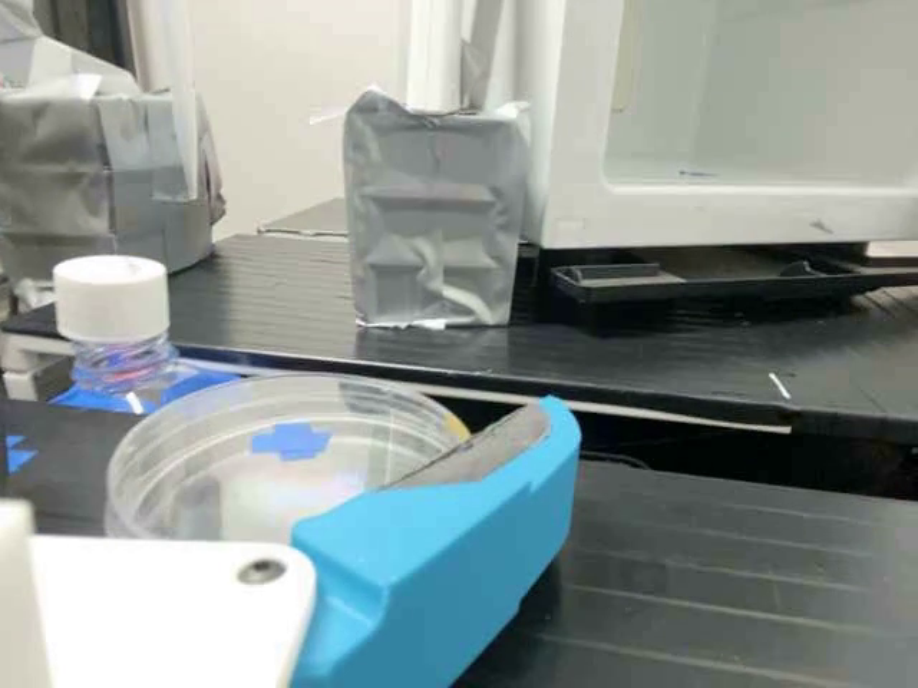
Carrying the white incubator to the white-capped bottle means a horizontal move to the left in the frame.
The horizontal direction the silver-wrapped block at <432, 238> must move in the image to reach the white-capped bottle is left.
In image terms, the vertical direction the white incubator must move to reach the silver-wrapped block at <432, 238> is down.
